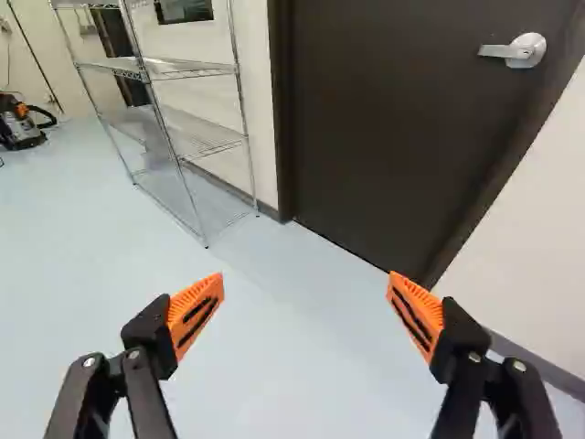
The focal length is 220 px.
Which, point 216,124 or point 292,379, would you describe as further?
point 216,124

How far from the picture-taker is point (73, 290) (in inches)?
43.88

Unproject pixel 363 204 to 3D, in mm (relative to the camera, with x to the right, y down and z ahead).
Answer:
(313, -121, 1079)

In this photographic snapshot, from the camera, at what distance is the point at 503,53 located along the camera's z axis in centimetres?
53.4

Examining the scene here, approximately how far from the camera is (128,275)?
1.188 m

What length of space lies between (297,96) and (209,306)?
1.098 m

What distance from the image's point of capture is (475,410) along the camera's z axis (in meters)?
0.081

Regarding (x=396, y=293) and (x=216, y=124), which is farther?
(x=216, y=124)

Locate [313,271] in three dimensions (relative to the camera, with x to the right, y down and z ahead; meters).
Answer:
(0.076, 0.235, 1.209)

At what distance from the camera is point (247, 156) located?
131.0 centimetres

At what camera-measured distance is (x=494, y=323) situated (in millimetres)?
835

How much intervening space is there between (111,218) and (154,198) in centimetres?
30.9

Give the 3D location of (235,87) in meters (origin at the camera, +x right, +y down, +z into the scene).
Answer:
(-0.345, -0.755, 1.152)

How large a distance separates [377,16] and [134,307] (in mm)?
1552

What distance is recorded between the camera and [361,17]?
73.4 centimetres

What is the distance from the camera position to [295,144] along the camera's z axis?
1.173 metres

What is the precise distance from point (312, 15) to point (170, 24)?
94.4cm

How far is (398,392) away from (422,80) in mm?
1093

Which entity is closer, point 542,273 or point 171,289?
point 542,273

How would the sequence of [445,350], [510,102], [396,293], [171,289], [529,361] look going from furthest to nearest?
[171,289] → [529,361] → [510,102] → [396,293] → [445,350]

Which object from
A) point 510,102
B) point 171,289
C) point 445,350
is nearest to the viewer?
point 445,350

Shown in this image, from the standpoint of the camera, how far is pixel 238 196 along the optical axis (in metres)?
1.738

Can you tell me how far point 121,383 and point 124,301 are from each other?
1282mm
